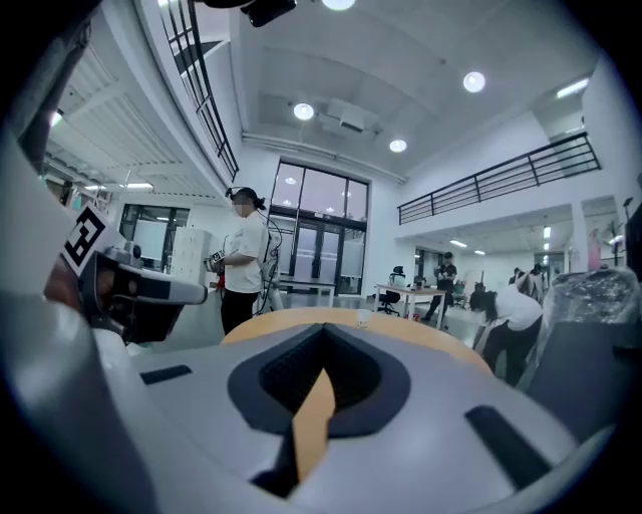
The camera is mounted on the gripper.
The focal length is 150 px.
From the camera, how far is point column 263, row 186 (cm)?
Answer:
429.1 cm
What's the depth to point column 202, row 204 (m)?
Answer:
3.815 m
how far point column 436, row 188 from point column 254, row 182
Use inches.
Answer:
218.9 in
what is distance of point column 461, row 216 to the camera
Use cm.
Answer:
287.9 cm
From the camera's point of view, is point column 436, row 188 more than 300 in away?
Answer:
nope
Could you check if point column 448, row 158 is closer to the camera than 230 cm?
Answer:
nope
